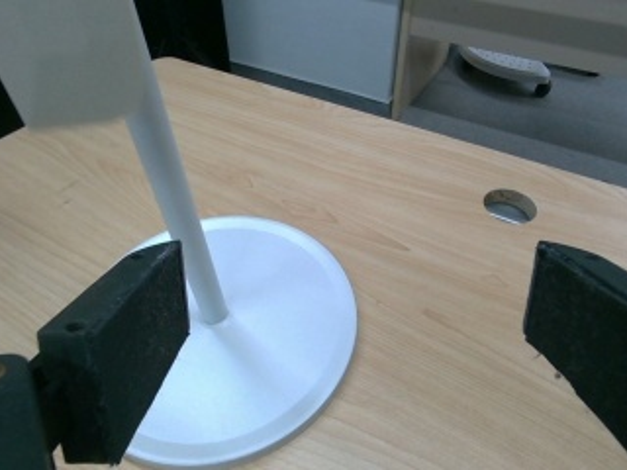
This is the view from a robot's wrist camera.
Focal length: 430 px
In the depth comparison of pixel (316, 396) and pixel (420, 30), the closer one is pixel (316, 396).
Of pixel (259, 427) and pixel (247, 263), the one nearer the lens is pixel (259, 427).
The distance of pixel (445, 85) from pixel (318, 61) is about 0.569 m.
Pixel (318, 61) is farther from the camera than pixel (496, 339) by 1.270 m.
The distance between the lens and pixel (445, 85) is 1.769 m.
